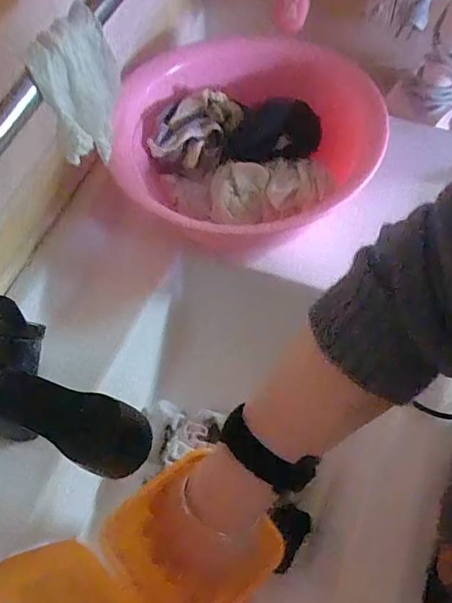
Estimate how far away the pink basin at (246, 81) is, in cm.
53.4
